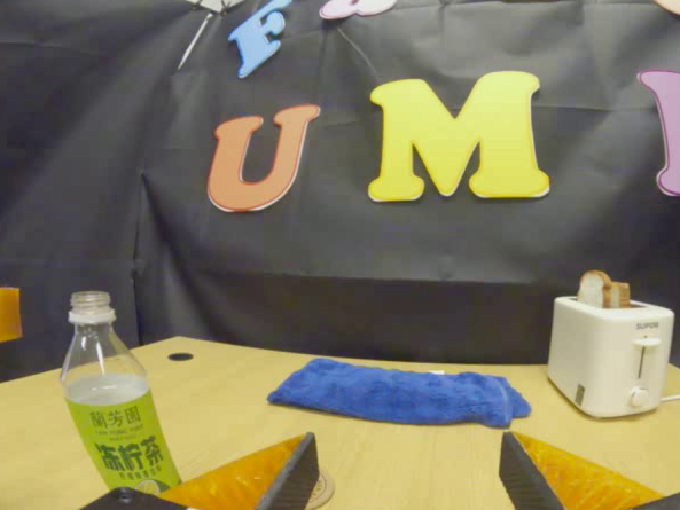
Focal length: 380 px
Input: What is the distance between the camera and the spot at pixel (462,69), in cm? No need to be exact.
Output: About 69 centimeters from the camera.
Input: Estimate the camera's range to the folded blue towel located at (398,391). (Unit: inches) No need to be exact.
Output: About 20 inches from the camera.
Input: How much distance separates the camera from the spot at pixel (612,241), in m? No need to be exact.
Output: 0.54 meters, roughly.
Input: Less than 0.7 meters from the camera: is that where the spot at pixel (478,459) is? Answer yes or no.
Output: Yes
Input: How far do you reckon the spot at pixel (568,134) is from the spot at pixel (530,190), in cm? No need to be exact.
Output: Close to 15 centimeters.
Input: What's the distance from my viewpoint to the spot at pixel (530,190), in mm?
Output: Estimated at 610 millimeters.
